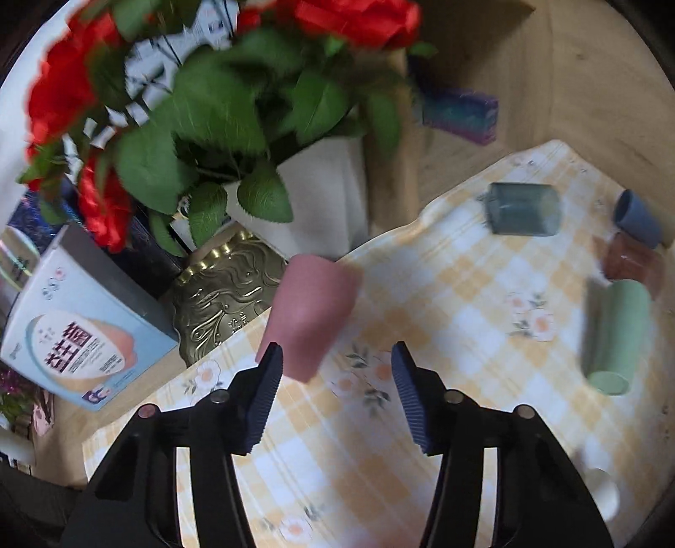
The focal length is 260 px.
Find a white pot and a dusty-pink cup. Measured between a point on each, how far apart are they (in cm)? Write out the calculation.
White pot: at (324, 178), depth: about 20.5 cm
Dusty-pink cup: at (315, 297), depth: about 22.2 cm
Offset across the image: about 10.0 cm
Depth offset = 22.2 - 20.5 = 1.7 cm
Total distance = sqrt(offset across the image^2 + depth offset^2) = sqrt(10.0^2 + 1.7^2) = 10.1 cm
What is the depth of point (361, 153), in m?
0.25
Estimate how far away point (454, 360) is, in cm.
21.7
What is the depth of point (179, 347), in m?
0.32
